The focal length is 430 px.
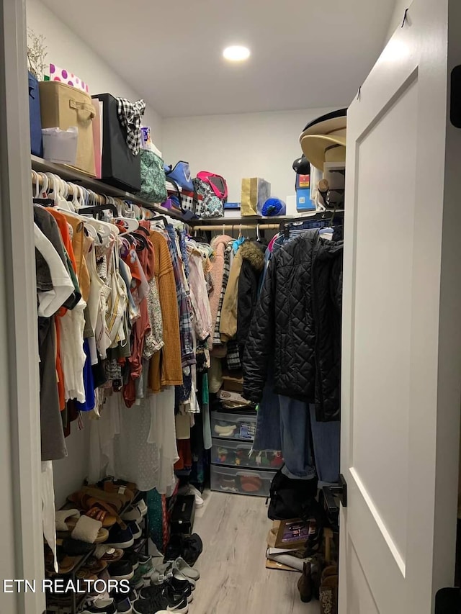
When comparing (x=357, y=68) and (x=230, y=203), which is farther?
(x=230, y=203)

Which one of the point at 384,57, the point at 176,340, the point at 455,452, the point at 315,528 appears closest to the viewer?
the point at 455,452

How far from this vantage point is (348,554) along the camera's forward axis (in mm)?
1224

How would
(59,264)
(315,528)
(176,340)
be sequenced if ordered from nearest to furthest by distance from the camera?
(59,264), (176,340), (315,528)

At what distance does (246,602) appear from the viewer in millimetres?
2086

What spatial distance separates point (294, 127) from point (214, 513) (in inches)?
114

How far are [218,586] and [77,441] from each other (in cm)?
103

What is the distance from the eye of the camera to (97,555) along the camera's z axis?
1.88 meters

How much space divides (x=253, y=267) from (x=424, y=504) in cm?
236

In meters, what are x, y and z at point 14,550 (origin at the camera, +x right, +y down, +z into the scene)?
(-0.39, 0.44, 0.77)

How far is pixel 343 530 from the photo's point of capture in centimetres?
129

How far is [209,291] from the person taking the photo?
305cm

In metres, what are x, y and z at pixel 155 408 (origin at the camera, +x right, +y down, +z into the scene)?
(-0.38, 0.51, 2.16)

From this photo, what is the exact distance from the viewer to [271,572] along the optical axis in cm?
230

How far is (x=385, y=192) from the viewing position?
36.7 inches

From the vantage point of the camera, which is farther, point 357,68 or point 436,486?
point 357,68

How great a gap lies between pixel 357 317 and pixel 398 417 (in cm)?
39

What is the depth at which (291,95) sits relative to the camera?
10.0ft

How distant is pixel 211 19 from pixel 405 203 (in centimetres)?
183

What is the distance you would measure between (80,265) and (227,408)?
2041mm

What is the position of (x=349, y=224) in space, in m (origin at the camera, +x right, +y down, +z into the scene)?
(0.34, -0.24, 1.24)

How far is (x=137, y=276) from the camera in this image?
69.4 inches
